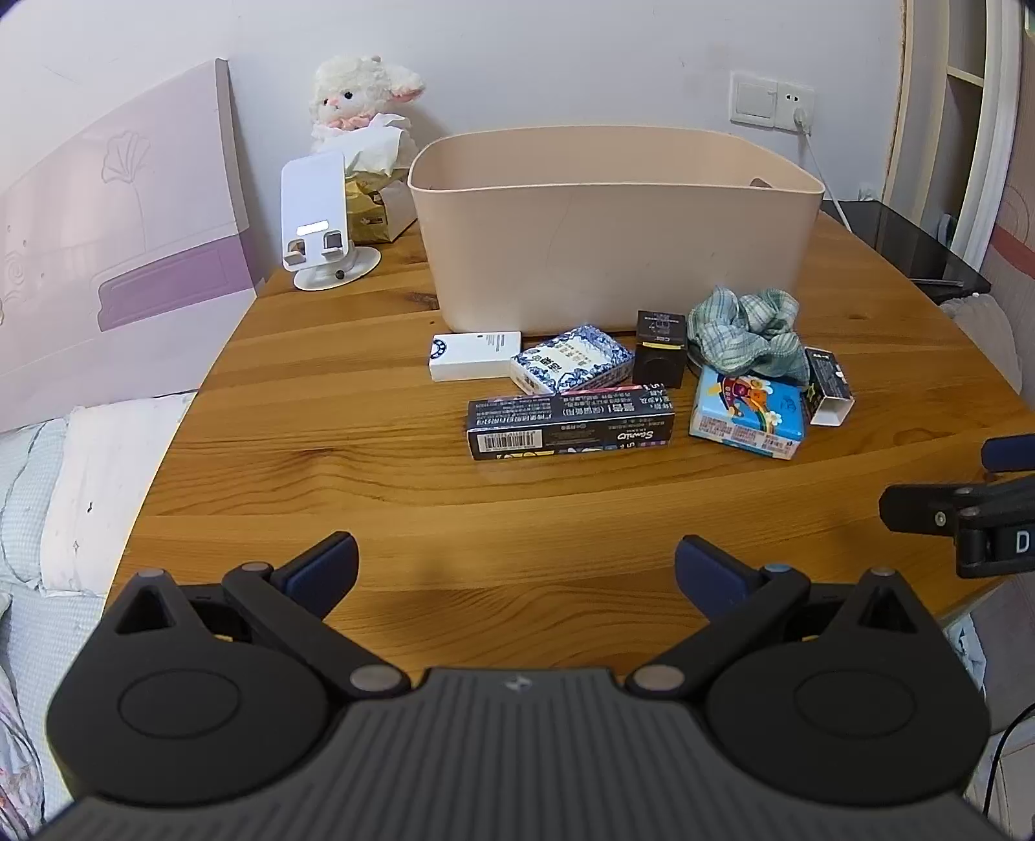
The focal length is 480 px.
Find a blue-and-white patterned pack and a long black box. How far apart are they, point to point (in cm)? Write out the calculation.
Blue-and-white patterned pack: at (573, 360), depth ≈ 29.4 cm
Long black box: at (571, 427), depth ≈ 26.1 cm
Offset in the image plane ≈ 4.2 cm
Depth offset = 29.4 − 26.1 = 3.3 cm
Total distance = √(offset in the image plane² + depth offset²) = √(4.2² + 3.3²) = 5.3 cm
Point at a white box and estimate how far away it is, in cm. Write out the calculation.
Position in the image: (474, 354)
Edge pixels: (429, 358), (515, 355)
Size in pixels = √((515 − 429)² + (358 − 355)²) = 86 px
Actual size ≈ 5.9 cm
Distance = focal length × actual size / size in pixels = 480 × 5.9 / 86 = 32.9 cm
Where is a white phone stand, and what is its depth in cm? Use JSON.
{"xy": [321, 224], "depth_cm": 40.4}
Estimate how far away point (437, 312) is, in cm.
39.1
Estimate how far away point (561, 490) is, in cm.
25.6
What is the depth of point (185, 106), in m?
0.487
